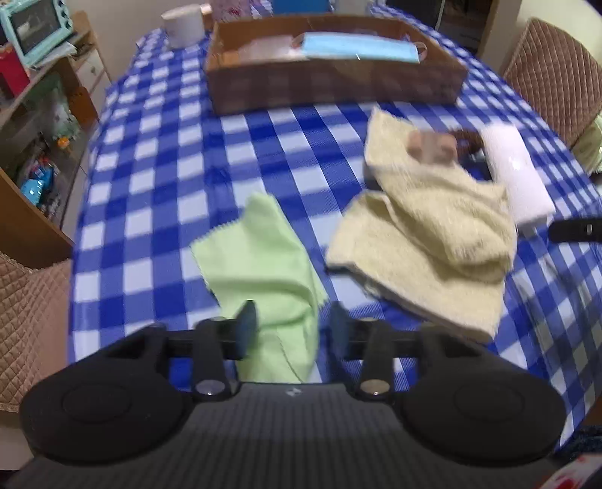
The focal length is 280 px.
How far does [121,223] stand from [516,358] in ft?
1.23

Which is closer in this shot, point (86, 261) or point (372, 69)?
point (86, 261)

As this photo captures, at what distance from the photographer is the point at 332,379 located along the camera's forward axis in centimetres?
16.1

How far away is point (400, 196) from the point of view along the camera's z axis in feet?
0.66

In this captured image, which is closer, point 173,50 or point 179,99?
point 179,99

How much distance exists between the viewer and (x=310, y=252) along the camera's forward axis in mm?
215

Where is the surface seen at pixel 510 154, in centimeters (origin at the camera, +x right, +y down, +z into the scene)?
(22.3, -8.7, 21.6)

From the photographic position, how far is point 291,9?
437 millimetres

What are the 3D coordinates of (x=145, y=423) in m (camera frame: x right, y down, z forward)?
(-0.031, 0.038, 0.043)

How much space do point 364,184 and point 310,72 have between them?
0.14 m

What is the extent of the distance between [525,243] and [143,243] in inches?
14.56

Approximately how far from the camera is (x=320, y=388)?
6.0cm

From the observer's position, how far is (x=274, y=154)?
0.27 metres

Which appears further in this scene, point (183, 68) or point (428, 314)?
point (183, 68)

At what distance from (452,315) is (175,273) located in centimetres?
20.9

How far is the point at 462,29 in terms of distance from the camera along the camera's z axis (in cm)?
217.2

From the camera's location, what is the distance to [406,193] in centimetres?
20.0

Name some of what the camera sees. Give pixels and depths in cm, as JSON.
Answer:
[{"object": "cream towel", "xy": [425, 233], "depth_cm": 19.1}, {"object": "light green cloth", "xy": [260, 263], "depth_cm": 19.4}]
